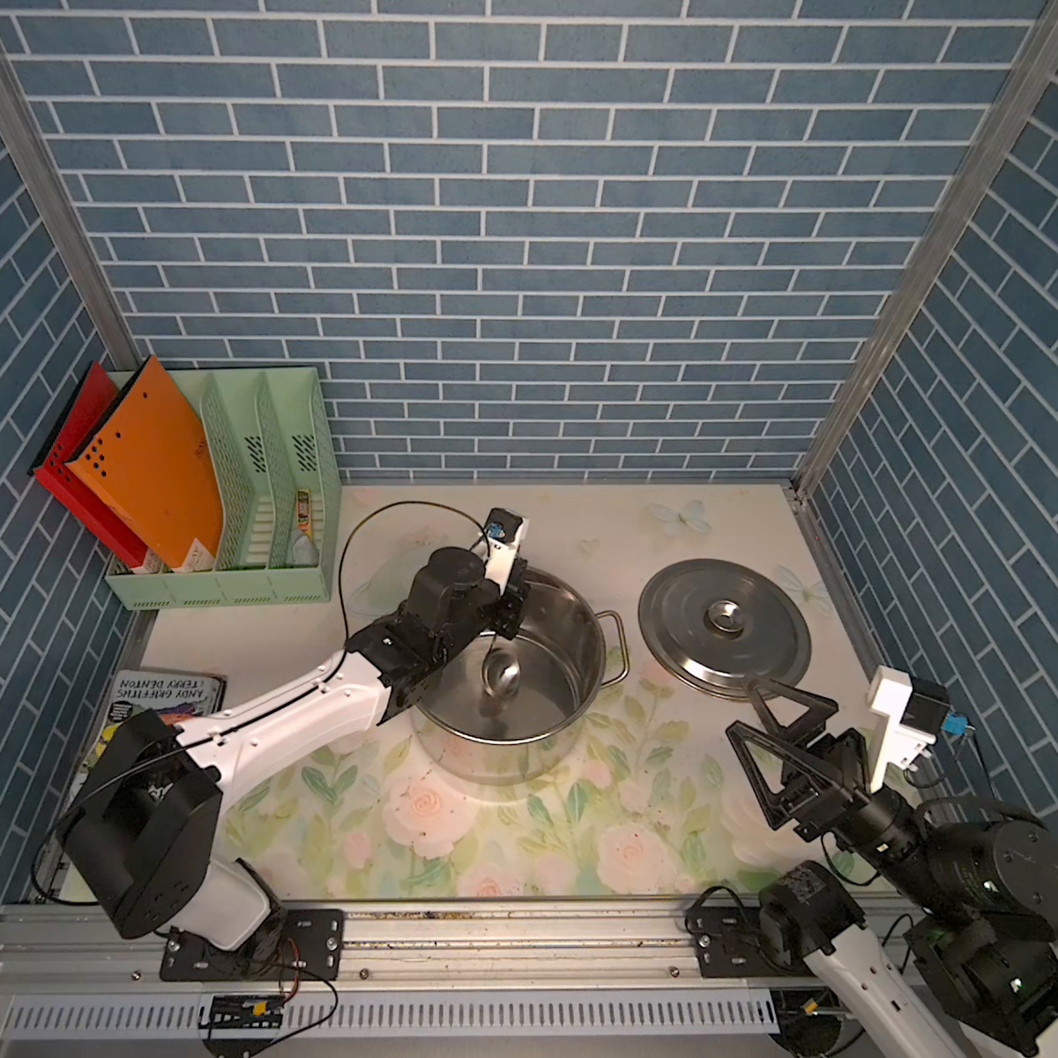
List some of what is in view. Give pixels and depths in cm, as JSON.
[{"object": "steel pot lid", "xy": [724, 629], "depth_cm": 100.8}, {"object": "aluminium mounting rail", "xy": [606, 982], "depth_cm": 73.3}, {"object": "red folder", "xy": [51, 469], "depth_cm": 84.0}, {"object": "green file organizer", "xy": [273, 446], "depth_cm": 111.4}, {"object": "orange folder", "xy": [152, 459], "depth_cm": 102.6}]
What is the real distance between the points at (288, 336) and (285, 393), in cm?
8.9
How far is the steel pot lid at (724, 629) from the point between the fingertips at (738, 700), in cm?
48.3
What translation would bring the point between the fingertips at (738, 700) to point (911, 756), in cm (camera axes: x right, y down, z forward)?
11.2, 3.1, -5.3
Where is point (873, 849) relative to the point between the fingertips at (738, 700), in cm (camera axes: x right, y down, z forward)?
8.4, 10.3, -5.1
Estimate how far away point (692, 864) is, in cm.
81.1
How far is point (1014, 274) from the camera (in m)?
0.80
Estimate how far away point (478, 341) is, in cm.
102.9
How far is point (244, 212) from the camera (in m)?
0.88
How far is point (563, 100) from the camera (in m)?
0.78
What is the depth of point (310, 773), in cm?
87.9
